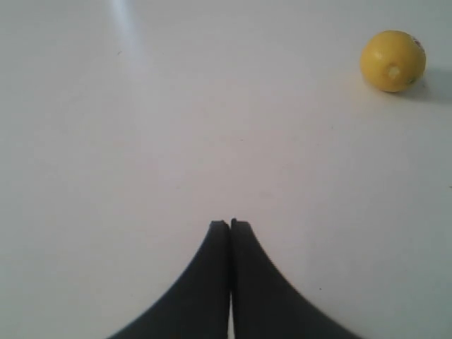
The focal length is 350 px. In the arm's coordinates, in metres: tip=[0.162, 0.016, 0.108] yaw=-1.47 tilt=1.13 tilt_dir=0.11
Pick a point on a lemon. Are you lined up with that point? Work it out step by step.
Lemon: pixel (393, 59)
Going straight down, the gripper lands: below the picture
Gap right in the picture ≈ 0.158 m
Gap up in the picture ≈ 0.237 m
Picture right, in the arm's axes = (cos(yaw), sin(yaw)) = (cos(-1.47), sin(-1.47)) = (0.101, -0.995)
Picture up, in the arm's axes = (-sin(yaw), cos(yaw)) = (0.995, 0.101)
Move = gap right × picture right + gap up × picture up = 0.158 × (0.101, -0.995) + 0.237 × (0.995, 0.101) = (0.252, -0.133) m
Target = tip + move = (0.162, 0.016) + (0.252, -0.133) = (0.414, -0.117) m
Distance to move = √(0.252² + (-0.133)²) = 0.285 m
Lined up (within 0.02 m)? 0.285 ≥ 0.02, so no
